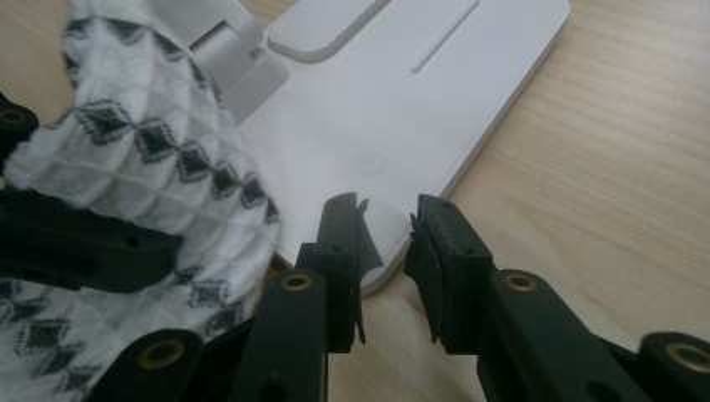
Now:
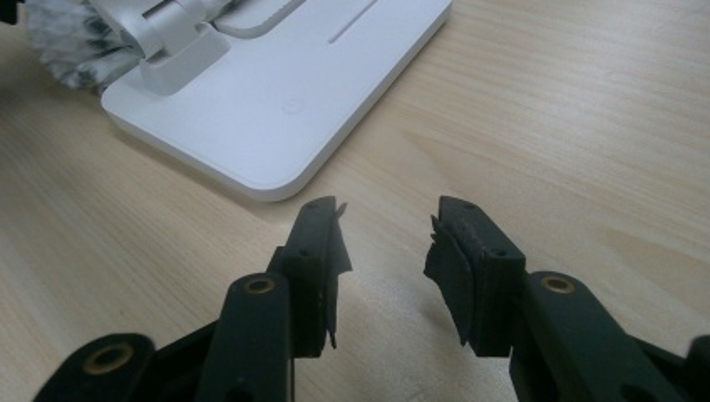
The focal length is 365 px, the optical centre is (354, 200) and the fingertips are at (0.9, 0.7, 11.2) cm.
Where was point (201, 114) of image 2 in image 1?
[258, 168]
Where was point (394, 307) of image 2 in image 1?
out of view
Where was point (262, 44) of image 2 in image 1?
[328, 71]
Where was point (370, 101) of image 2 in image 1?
[470, 158]
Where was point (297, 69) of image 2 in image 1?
[373, 109]
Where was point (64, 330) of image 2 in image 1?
out of view
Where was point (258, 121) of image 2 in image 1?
[328, 183]
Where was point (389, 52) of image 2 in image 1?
[492, 89]
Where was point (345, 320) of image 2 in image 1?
out of view
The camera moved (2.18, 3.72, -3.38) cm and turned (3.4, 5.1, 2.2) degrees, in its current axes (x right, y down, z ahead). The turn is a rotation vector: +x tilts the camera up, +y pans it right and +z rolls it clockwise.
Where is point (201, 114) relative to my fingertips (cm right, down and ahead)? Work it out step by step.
In image 1: (258, 168)
Lens distortion: small
Without the rotation = (258, 168) rotated by (-3.4, -5.1, -2.2) degrees = (222, 194)
Shift in y = 194 - 114 = 80 px
Pixels from centre = 194 - 200 = -6 px
Depth = (focal length * move down - pixels from centre * move ahead) / shift = (365 * 3.72 - (-6) * (-3.38)) / 80 = (1357.8 - 20.28) / 80 = 1337.52 / 80 = 16.7 cm
Right of the camera = (x - centre x) * depth / focal length = (201 - 354) * 16.7 / 365 = -7.0 cm
Down from the camera = (y - centre y) * depth / focal length = (114 - 200) * 16.7 / 365 = -3.9 cm
From the fingertips = (right, down, depth) - fingertips = (-7.0, -3.9, 16.7) - (0.9, 0.7, 11.2) = (-7.9, -4.6, 5.5) cm
Would closing now pinch that exact spot? no
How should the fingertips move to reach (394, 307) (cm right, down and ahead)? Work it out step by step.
In image 1: out of view, so can't triangulate
Estimated depth: about 12.2 cm
Right of the camera = (x - centre x) * depth / focal length = (394 - 354) * 12.2 / 365 = 1.3 cm
Down from the camera = (y - centre y) * depth / focal length = (307 - 200) * 12.2 / 365 = 3.6 cm
From the fingertips = (right, down, depth) - fingertips = (1.3, 3.6, 12.2) - (0.9, 0.7, 11.2) = (0.4, 2.9, 1.0) cm
Would closing now pinch that exact spot? no
